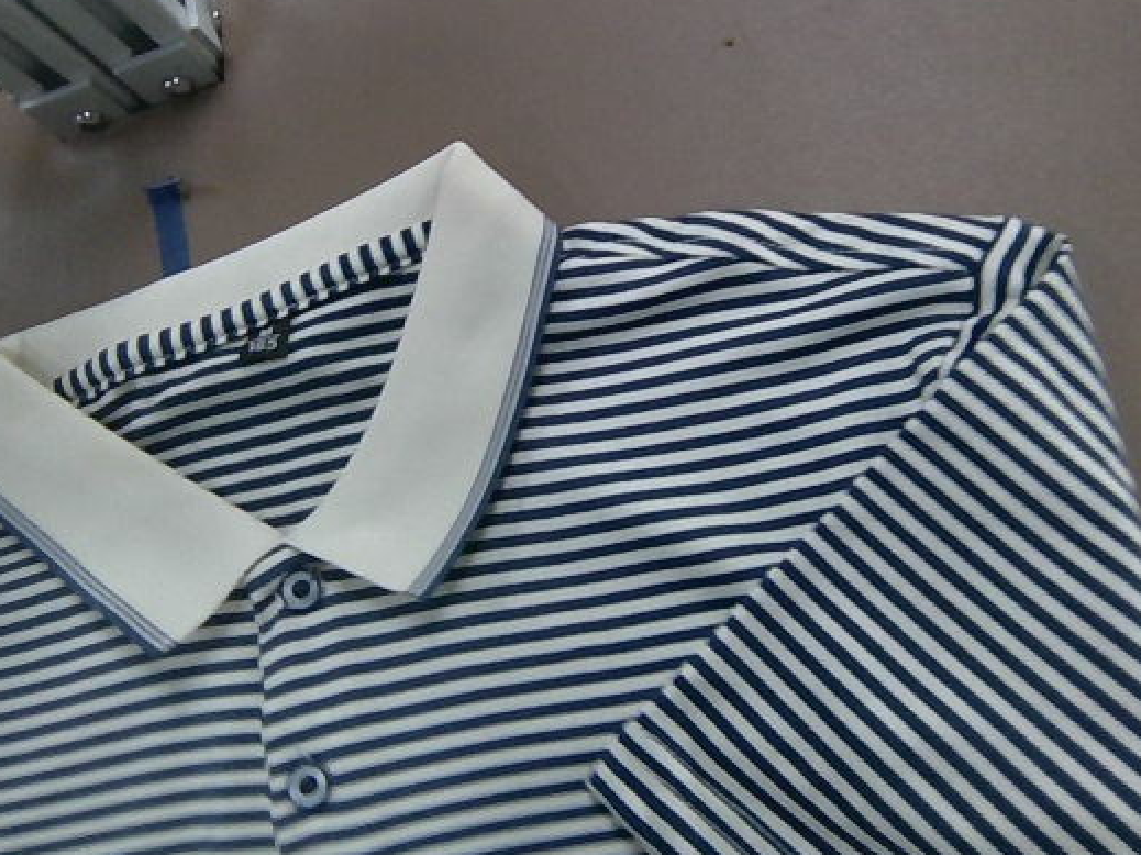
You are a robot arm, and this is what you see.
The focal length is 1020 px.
**Question:** If a cloth is pulled across the picture starting from the left edge, which gets covered first: the collar or the chest?
**Answer:** The collar

**Question:** Drawing a vertical divider line midway between the chest and the collar, which side of it is the chest on, right or left?
**Answer:** Right

**Question:** Measuring in pixels up from the bottom edge of the photo, is the collar at a greater height than the chest?
**Answer:** Yes

